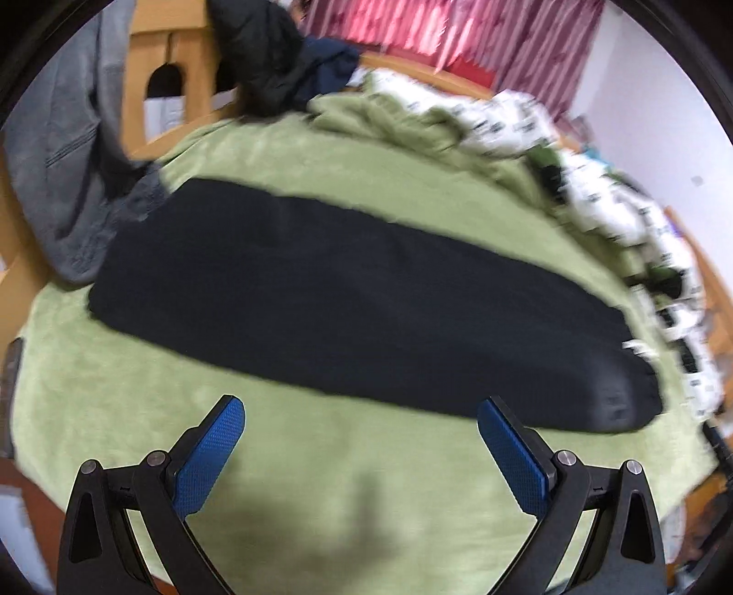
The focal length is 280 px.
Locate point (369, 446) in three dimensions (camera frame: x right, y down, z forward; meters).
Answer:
(0.006, 0.109, 0.222)

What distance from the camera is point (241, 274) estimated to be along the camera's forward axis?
0.259 meters

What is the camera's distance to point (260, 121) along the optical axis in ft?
2.112

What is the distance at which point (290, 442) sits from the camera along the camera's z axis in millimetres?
209

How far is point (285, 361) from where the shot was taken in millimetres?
237

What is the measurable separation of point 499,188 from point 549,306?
18.05 inches

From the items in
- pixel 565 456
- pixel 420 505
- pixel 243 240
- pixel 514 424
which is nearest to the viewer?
pixel 565 456

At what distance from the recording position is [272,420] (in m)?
0.217

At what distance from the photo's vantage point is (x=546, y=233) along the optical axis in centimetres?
62.1

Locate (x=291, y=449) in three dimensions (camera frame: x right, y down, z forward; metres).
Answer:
(-0.057, 0.106, 0.206)

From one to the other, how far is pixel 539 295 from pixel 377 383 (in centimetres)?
33.8

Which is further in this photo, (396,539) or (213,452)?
(396,539)

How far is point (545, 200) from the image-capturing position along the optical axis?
0.652m

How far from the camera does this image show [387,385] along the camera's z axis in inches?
9.56

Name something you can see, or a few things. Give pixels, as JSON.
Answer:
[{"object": "grey garment", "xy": [60, 156]}]

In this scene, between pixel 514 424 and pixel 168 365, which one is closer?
pixel 514 424

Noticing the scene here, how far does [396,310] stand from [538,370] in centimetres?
18.1

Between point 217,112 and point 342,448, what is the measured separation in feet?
2.755
